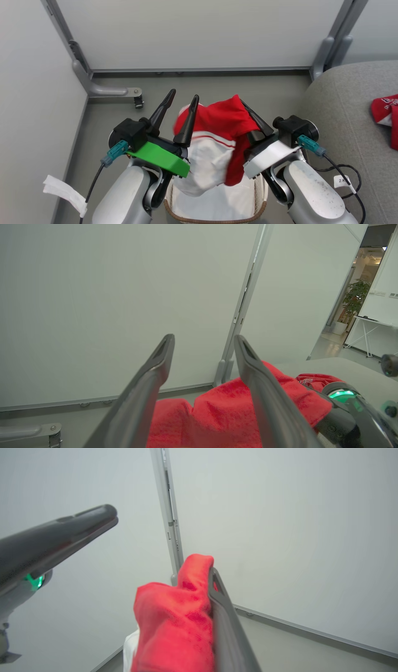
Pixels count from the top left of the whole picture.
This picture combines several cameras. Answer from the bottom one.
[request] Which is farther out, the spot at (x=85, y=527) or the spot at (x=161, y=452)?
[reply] I'd go with the spot at (x=161, y=452).
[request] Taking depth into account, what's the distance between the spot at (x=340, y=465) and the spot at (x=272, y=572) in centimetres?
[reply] My estimate is 41.3 cm.
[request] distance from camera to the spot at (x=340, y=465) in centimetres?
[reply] The depth is 44.9 cm.
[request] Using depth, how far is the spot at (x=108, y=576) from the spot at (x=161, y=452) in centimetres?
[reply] About 56.3 cm.
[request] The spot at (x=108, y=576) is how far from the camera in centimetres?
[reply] That's 58.9 cm.
